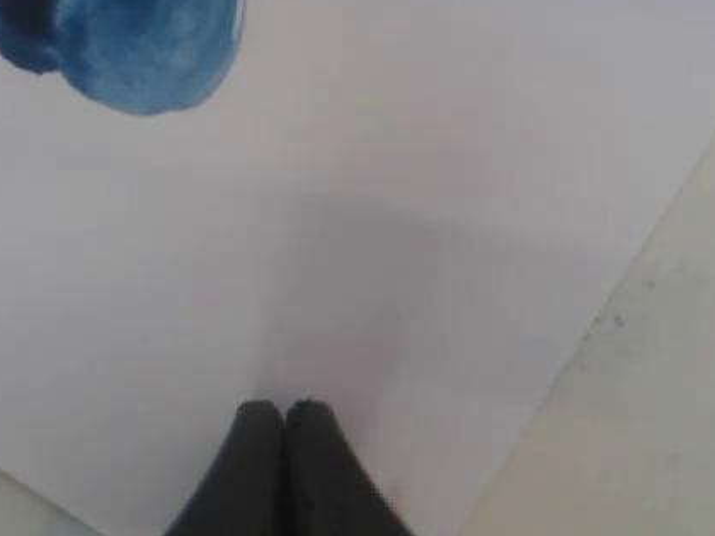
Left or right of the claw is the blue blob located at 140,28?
left

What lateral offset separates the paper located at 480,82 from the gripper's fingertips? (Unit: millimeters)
right: 33 millimeters

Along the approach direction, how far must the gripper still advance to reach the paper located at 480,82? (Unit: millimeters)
about 37 millimeters

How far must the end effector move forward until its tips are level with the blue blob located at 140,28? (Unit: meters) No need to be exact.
about 0.04 meters

